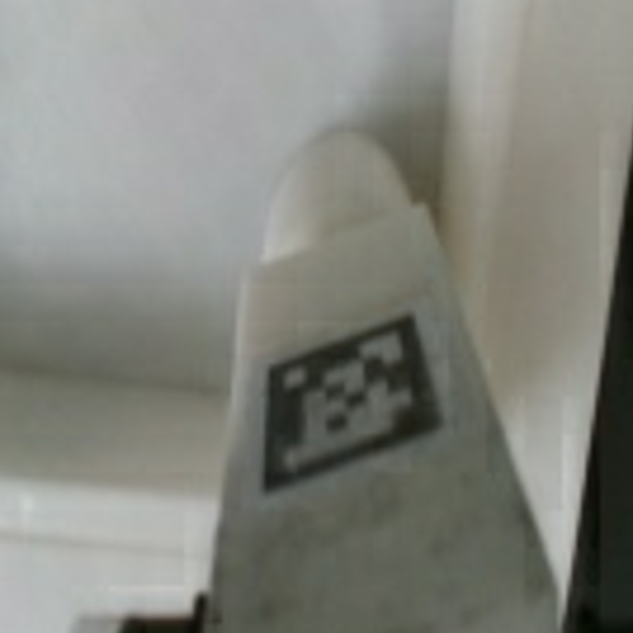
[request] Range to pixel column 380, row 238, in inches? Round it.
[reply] About 5 in.
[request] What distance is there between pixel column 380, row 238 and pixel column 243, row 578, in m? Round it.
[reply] About 0.05 m.
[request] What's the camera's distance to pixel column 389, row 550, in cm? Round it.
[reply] About 7 cm.
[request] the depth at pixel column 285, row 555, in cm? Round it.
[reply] About 7 cm.
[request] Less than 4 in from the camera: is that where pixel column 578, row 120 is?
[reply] No.
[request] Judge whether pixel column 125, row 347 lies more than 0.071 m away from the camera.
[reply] Yes.
